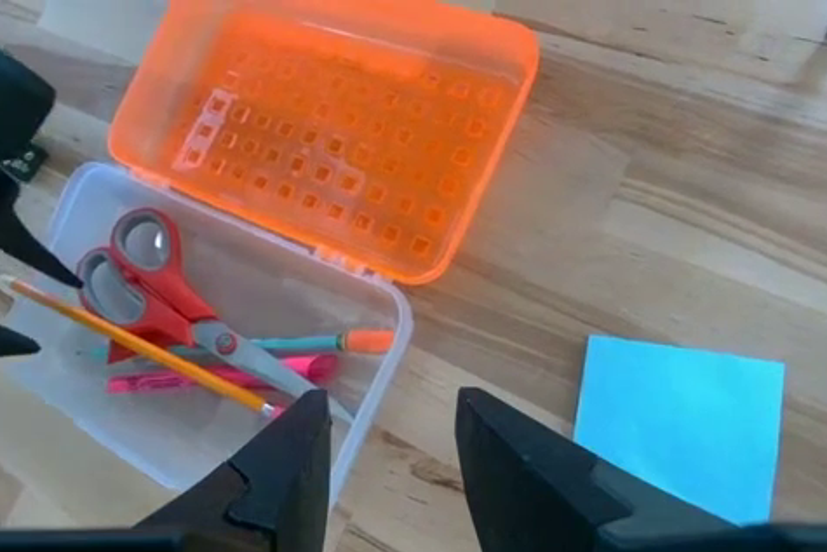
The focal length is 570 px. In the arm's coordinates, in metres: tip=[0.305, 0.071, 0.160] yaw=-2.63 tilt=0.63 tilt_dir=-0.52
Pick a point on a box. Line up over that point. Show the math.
Box: pixel (364, 373)
Where the gripper would land: (499, 412)
Offset right in the picture ≈ -0.066 m
Offset up in the picture ≈ 0.020 m
Picture right, in the arm's axes = (cos(yaw), sin(yaw)) = (cos(-2.63), sin(-2.63)) = (-0.872, -0.490)
Picture up, in the arm's axes = (-sin(yaw), cos(yaw)) = (0.490, -0.872)
Move = offset right · picture right + offset up · picture up = -0.066 · (-0.872, -0.490) + 0.020 · (0.490, -0.872) = (0.067, 0.015) m
Target = tip + move = (0.305, 0.071) + (0.067, 0.015) = (0.372, 0.086) m
Distance to move = √(0.067² + 0.015²) = 0.069 m
Lined up before the move (within 0.02 m)? 0.069 ≥ 0.02, so no
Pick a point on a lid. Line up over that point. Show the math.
Lid: pixel (329, 129)
Where the gripper would land: (499, 412)
Offset right in the picture ≈ -0.086 m
Offset up in the picture ≈ 0.158 m
Picture right, in the arm's axes = (cos(yaw), sin(yaw)) = (cos(-2.63), sin(-2.63)) = (-0.872, -0.490)
Picture up, in the arm's axes = (-sin(yaw), cos(yaw)) = (0.490, -0.872)
Move = offset right · picture right + offset up · picture up = -0.086 · (-0.872, -0.490) + 0.158 · (0.490, -0.872) = (0.152, -0.096) m
Target = tip + move = (0.305, 0.071) + (0.152, -0.096) = (0.457, -0.025) m
Distance to move = √(0.152² + (-0.096)²) = 0.180 m
Lined up before the move (within 0.02 m)? 0.180 ≥ 0.02, so no
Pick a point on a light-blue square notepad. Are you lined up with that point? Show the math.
Light-blue square notepad: pixel (678, 427)
Where the gripper would land: (499, 412)
Offset right in the picture ≈ 0.074 m
Offset up in the picture ≈ -0.006 m
Picture right, in the arm's axes = (cos(yaw), sin(yaw)) = (cos(-2.63), sin(-2.63)) = (-0.872, -0.490)
Picture up, in the arm's axes = (-sin(yaw), cos(yaw)) = (0.490, -0.872)
Move = offset right · picture right + offset up · picture up = 0.074 · (-0.872, -0.490) + (-0.006) · (0.490, -0.872) = (-0.067, -0.031) m
Target = tip + move = (0.305, 0.071) + (-0.067, -0.031) = (0.238, 0.040) m
Distance to move = √((-0.067)² + (-0.031)²) = 0.074 m
Lined up (within 0.02 m)? 0.074 ≥ 0.02, so no
